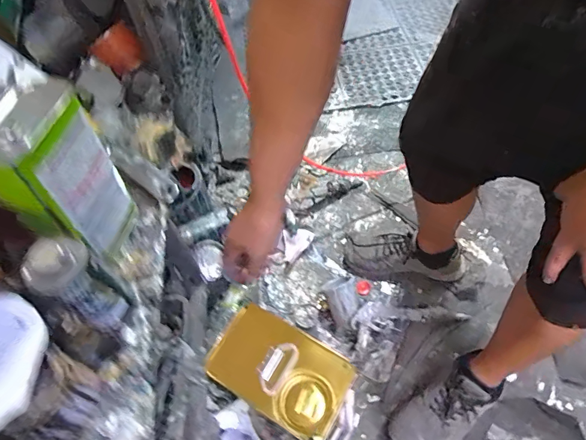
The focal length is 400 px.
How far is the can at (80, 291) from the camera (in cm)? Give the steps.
Edge pixels: (25, 254), (129, 306)
Real span ≈ 11.1 cm
Apparent span = sqrt((129 - 25)^2 + (306 - 254)^2) = 116 px
Depth = focal length * real span / apparent span = 400 * 11.1 / 116 = 38.3 cm
